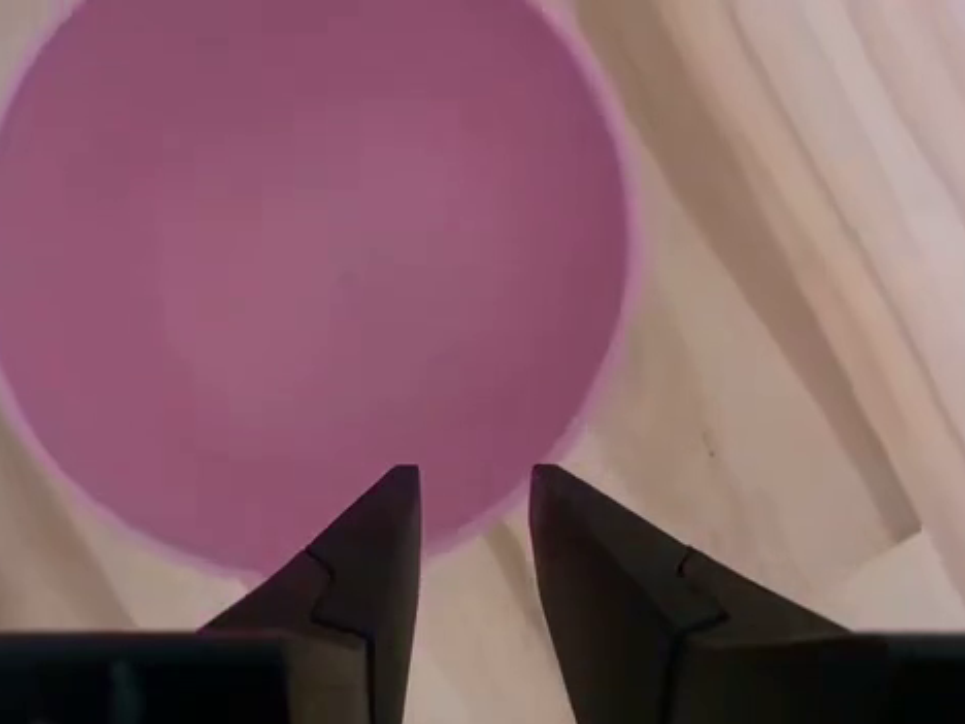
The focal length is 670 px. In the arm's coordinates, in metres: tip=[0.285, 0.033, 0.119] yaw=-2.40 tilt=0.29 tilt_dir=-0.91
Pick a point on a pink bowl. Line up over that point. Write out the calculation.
Pink bowl: pixel (310, 236)
Where the gripper would land: (460, 433)
Error right in the picture: about -0.046 m
Error up in the picture: about 0.056 m
Picture right, in the arm's axes = (cos(yaw), sin(yaw)) = (cos(-2.40), sin(-2.40)) = (-0.737, -0.675)
Picture up, in the arm's axes = (-sin(yaw), cos(yaw)) = (0.675, -0.737)
Move = error right * picture right + error up * picture up = -0.046 * (-0.737, -0.675) + 0.056 * (0.675, -0.737) = (0.072, -0.010) m
New position = tip + move = (0.285, 0.033) + (0.072, -0.010) = (0.357, 0.023) m
Length of the move = sqrt(0.072^2 + (-0.010)^2) = 0.073 m
Lined up already (within 0.02 m)? 0.073 >= 0.02, so no
